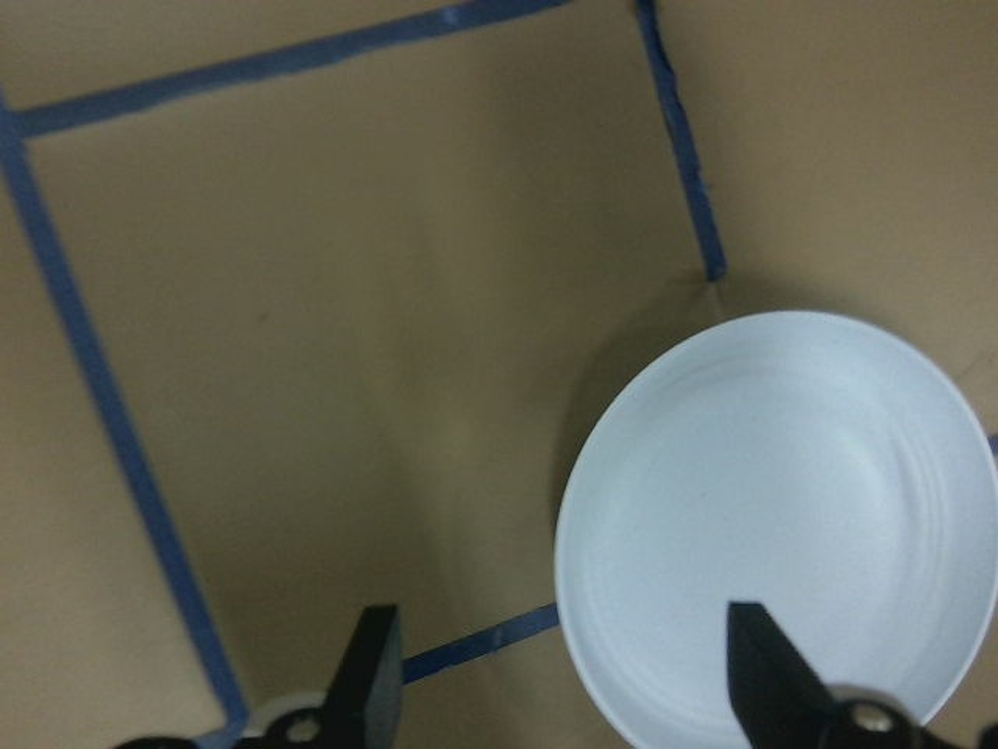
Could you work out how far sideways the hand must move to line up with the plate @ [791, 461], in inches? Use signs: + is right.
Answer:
4.4
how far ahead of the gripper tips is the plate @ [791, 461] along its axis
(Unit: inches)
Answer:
6.1
